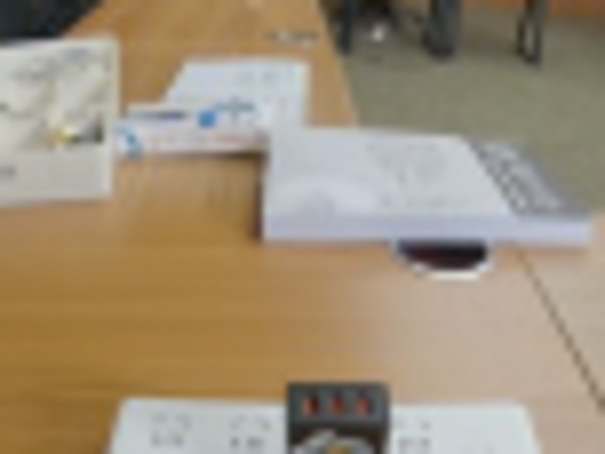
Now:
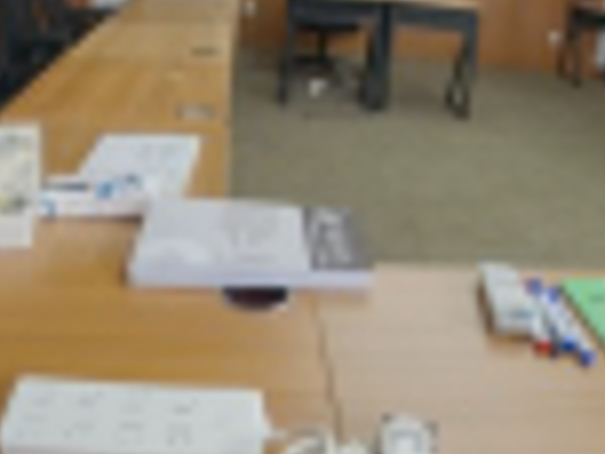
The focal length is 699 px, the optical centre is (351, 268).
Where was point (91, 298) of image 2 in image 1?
[210, 263]
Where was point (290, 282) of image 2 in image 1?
[489, 235]
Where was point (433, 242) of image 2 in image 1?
hidden
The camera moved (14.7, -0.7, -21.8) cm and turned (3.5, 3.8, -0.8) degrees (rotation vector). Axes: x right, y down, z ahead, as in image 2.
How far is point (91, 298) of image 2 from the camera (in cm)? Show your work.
Match in image 1: (210, 263)
Lens distortion: too large to triangulate
Depth ≈ 74.7 cm
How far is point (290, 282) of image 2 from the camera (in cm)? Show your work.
Match in image 1: (489, 235)
Lens distortion: small
With the camera's turn undone = (489, 235) rotated by (-3.5, -3.8, 0.8) degrees = (441, 279)
Disparity in x = 441 − 290 = 151 px
Pixels from centre = 441 − 351 = 90 px
Depth = (focal length × move right − pixels from centre × move ahead) / disparity = (699 × 14.7 − 90 × (-21.8)) / 151 = (10275.3 − (-1962)) / 151 = 12237.3 / 151 = 81.0 cm
